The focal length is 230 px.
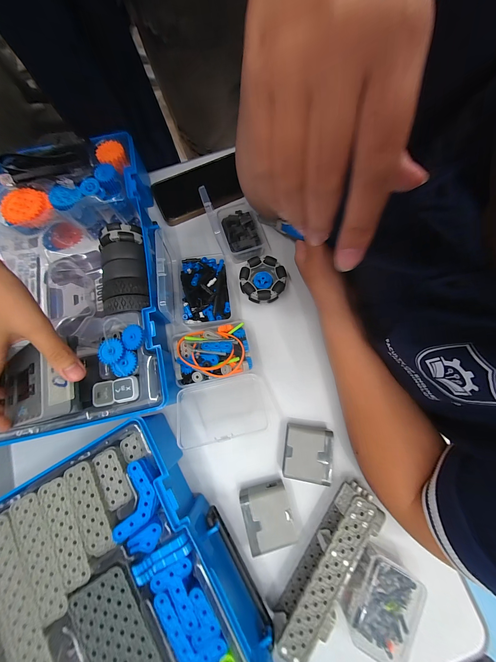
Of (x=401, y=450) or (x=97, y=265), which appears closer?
(x=401, y=450)

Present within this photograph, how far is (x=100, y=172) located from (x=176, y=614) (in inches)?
18.34

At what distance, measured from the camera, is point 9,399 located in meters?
0.244

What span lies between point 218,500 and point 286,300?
0.259 meters

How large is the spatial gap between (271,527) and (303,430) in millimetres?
102

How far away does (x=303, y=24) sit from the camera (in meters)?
0.087

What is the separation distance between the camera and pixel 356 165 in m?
0.099

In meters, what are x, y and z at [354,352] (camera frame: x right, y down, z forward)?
(0.113, 0.023, 0.249)

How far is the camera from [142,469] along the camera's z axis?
22.0 centimetres

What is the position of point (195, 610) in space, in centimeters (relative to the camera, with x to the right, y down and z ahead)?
(-4.3, 23.1, 19.3)

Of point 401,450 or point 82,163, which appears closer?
point 401,450

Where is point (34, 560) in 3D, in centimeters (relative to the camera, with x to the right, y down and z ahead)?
(-18.4, 19.7, 20.2)

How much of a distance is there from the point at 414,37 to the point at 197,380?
0.280 metres

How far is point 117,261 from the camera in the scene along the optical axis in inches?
10.59

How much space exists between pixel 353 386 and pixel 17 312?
1.019ft

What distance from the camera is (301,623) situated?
213 mm

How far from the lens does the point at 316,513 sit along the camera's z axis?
0.868ft

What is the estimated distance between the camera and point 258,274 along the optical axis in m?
0.322

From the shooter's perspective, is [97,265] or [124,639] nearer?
[124,639]

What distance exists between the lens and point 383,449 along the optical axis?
0.229 m

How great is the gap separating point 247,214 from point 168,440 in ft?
1.055
